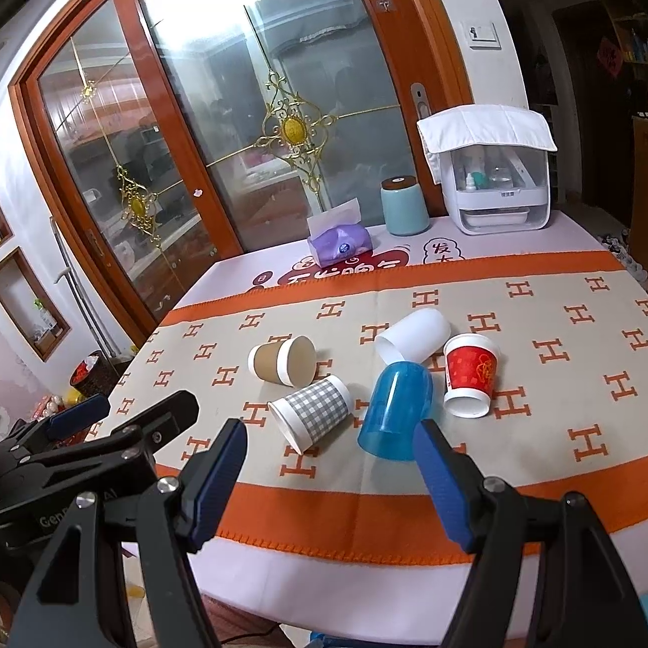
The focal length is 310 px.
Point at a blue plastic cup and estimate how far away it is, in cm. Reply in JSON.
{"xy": [399, 405], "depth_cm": 31.0}
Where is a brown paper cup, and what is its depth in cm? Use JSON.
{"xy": [288, 363], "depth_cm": 40.4}
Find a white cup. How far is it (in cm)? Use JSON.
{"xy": [413, 338], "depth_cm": 37.7}
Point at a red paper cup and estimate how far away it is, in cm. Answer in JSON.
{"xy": [471, 354], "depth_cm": 31.4}
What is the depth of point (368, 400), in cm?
39.1
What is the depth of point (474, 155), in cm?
51.2
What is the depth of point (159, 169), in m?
0.91
